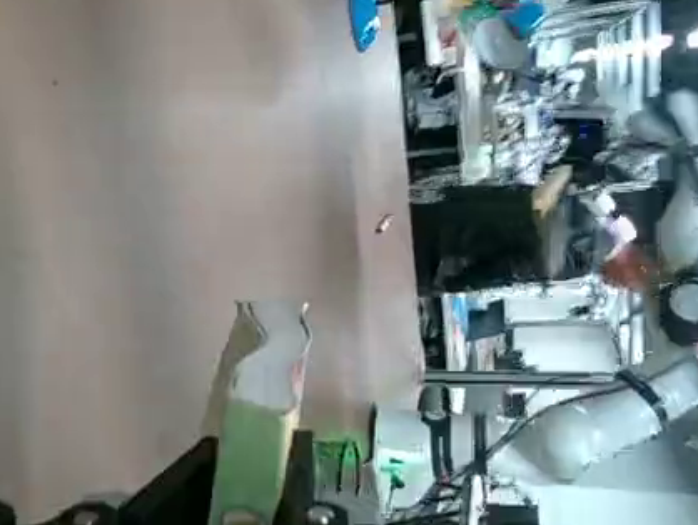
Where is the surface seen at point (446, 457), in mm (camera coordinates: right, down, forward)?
(176, 355, 1208)

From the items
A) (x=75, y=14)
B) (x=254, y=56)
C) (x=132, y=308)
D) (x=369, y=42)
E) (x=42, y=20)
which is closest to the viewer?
(x=42, y=20)

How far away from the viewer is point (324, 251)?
968mm

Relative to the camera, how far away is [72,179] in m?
0.414

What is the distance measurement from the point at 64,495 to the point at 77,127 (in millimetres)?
240

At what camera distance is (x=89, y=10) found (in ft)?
1.434

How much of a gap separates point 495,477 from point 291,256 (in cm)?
64.6

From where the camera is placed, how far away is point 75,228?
41.6 centimetres

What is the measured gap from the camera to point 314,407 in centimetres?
88.8

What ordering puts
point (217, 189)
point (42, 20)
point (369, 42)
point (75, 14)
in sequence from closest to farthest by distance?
1. point (42, 20)
2. point (75, 14)
3. point (217, 189)
4. point (369, 42)

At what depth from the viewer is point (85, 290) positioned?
0.423 m

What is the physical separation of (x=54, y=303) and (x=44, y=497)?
118mm

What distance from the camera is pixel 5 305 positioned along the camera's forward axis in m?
0.353

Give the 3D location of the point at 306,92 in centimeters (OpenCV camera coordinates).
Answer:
(-6.2, -24.2, 91.9)

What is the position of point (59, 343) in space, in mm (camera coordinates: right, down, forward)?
(-184, 52, 396)

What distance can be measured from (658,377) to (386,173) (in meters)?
0.664

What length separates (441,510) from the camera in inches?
48.49

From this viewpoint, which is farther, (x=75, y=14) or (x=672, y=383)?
(x=672, y=383)

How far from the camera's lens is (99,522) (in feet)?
0.335

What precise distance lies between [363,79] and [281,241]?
1.936ft

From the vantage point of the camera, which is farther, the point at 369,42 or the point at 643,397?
the point at 369,42

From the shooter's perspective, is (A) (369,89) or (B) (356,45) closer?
(B) (356,45)

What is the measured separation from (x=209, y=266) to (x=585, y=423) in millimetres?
781
